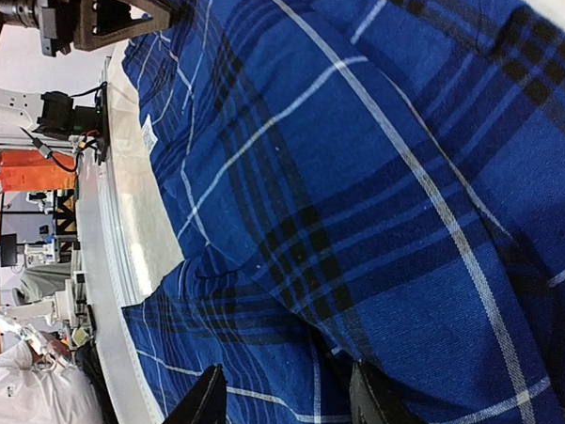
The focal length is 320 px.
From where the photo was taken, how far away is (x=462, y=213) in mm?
86

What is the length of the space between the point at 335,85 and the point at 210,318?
0.472 feet

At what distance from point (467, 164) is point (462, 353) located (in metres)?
0.061

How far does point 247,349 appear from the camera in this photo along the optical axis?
0.165 meters

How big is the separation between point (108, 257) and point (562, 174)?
59.2cm

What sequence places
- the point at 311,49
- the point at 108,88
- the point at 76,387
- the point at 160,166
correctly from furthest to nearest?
the point at 76,387 > the point at 108,88 > the point at 160,166 > the point at 311,49

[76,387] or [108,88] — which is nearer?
[108,88]

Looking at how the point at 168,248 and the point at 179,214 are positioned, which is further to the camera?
the point at 168,248

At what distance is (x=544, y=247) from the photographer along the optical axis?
74mm

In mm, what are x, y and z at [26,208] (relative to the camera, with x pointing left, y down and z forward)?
(3243, -57, 3178)

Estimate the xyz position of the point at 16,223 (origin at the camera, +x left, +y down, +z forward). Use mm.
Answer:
(3254, 128, 2988)

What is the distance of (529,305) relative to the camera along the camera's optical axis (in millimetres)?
75

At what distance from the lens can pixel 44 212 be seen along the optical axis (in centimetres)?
325.9

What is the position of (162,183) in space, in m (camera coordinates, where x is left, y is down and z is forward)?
(0.107, -0.025, 0.271)

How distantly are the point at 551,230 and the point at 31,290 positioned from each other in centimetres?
169.1

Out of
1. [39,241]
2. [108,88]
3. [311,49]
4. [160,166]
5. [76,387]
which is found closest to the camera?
[311,49]

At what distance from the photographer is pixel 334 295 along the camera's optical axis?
10.7 cm

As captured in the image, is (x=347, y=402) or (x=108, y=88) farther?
(x=108, y=88)

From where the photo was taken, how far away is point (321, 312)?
10.9 cm

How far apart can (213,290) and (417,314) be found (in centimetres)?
12.3

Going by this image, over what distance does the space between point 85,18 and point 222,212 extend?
8.10 inches

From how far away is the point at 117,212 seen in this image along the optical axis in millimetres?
450

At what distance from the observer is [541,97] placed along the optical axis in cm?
7.0
